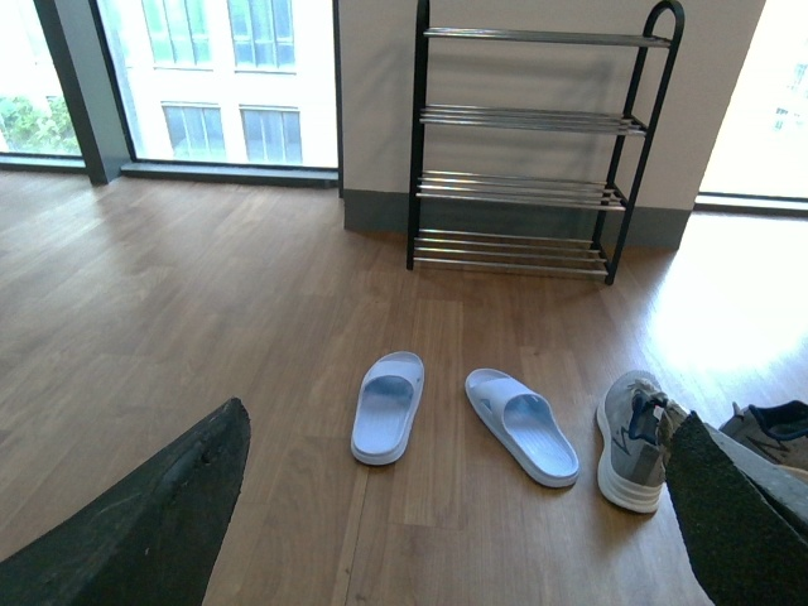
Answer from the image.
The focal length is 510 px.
1. Toward the rack at pixel <431, 246>: does the grey knit white-soled sneaker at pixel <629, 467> go closer to the camera or farther from the camera?
farther
2. Which direction, right or left, would a robot push the grey knit white-soled sneaker to get it to the rack at pixel <431, 246>?
left
3. The gripper's maximum opening is 2.5 inches. Is the white slipper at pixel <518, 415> narrow enough to go between the fingers? Return a boolean.
false
4. With the rack at pixel <431, 246> as the fixed target, is the grey knit white-soled sneaker moved down or up in the image?
up
5. To get the rack at pixel <431, 246> to the white slipper, which way does it have to go in the frame: down or up?
down
6. If the white slipper were pushed to the rack at pixel <431, 246>, would it move closer to the viewer or farther from the viewer?
farther
